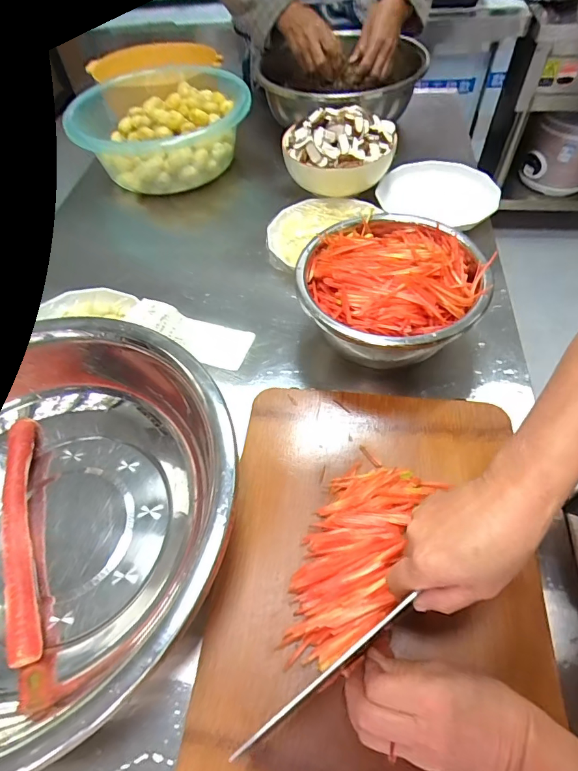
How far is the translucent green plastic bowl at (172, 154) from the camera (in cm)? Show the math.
Edges: (62, 126), (252, 103)
Real size ≈ 38.0 cm
Apparent size = √((252 - 62)² + (126 - 103)²) = 191 px
Focal length ≈ 440 px
Distance = focal length · real size / apparent size = 440 · 38.0 / 191 = 87.5 cm
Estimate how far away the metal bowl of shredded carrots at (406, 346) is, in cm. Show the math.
Edges: (295, 286), (494, 286)
Real size ≈ 25.1 cm
Apparent size = 494 - 295 = 199 px
Distance = focal length · real size / apparent size = 440 · 25.1 / 199 = 55.5 cm
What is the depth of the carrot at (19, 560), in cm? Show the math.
Edges: (17, 420), (24, 668)
Real size ≈ 25.7 cm
Apparent size = √((24 - 17)² + (668 - 420)²) = 248 px
Distance = focal length · real size / apparent size = 440 · 25.7 / 248 = 45.6 cm
